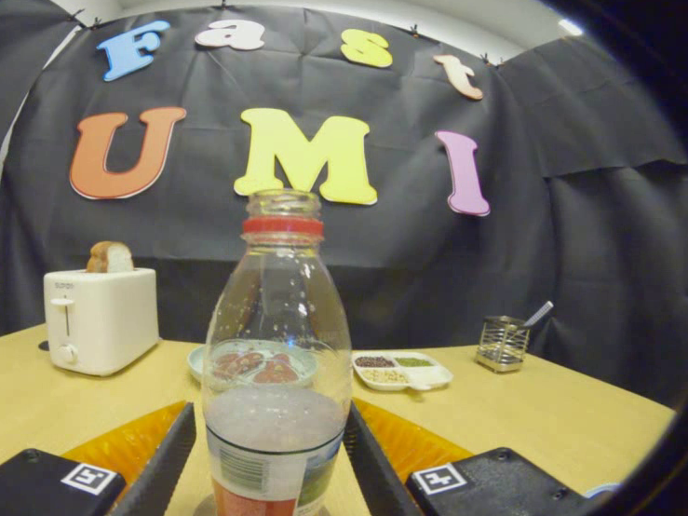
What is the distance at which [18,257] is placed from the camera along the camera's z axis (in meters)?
0.452

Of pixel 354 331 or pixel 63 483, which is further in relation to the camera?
pixel 354 331

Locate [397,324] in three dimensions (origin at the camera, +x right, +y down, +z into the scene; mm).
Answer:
(140, 184, 741)

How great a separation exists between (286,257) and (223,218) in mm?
580

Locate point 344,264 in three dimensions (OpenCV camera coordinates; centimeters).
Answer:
(0.3, 1.8, 70.3)

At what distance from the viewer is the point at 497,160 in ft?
3.013

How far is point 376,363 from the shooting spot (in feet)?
1.614

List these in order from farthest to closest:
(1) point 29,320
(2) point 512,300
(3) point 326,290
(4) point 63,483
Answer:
1. (2) point 512,300
2. (1) point 29,320
3. (3) point 326,290
4. (4) point 63,483

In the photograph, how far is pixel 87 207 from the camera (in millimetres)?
534

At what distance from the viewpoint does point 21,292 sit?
1.474 feet

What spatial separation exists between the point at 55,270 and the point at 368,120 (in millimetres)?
949

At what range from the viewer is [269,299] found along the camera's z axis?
0.104 metres

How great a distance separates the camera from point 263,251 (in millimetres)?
112

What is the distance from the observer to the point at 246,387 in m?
0.094

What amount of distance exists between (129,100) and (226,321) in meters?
0.912

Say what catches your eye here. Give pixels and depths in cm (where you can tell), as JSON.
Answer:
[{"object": "smooth boxy toaster", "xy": [101, 319], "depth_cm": 29.6}, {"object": "clear bottle", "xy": [276, 380]}, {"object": "divided tray", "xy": [403, 371], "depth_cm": 46.2}, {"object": "wire-mesh holder", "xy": [502, 344]}]

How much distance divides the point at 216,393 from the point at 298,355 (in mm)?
37

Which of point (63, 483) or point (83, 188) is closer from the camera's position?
point (63, 483)
